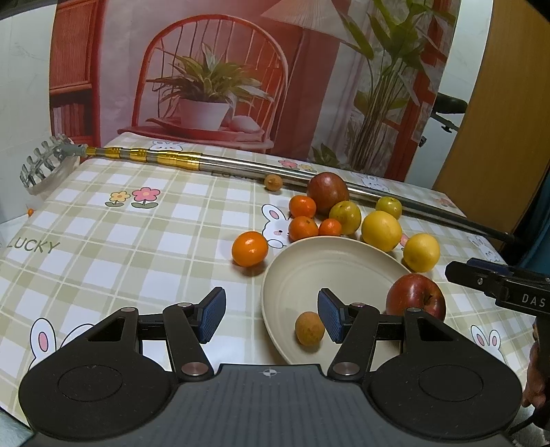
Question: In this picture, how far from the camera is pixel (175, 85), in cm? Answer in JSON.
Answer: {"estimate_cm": 56.8}

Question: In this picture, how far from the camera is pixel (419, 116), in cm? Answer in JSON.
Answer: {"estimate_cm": 68.2}

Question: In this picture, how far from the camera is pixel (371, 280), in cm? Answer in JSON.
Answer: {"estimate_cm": 28.0}

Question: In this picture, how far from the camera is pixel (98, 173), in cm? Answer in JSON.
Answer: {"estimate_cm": 35.1}

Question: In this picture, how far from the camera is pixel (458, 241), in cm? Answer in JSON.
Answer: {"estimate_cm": 42.8}

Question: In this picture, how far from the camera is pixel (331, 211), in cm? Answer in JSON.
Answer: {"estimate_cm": 34.6}

